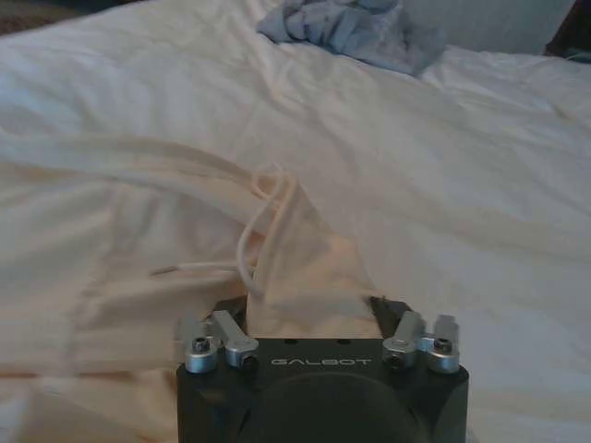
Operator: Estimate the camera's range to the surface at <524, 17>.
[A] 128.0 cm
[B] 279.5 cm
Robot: B
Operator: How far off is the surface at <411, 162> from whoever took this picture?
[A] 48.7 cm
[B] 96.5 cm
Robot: A
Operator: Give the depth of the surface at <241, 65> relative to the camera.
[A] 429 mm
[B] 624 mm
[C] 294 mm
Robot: B
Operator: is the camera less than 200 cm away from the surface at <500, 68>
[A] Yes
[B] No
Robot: A
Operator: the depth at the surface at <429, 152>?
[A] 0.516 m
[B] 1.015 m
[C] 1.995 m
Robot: A
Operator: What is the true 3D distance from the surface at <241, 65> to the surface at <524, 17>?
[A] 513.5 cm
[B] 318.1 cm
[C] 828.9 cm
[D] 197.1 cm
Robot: B
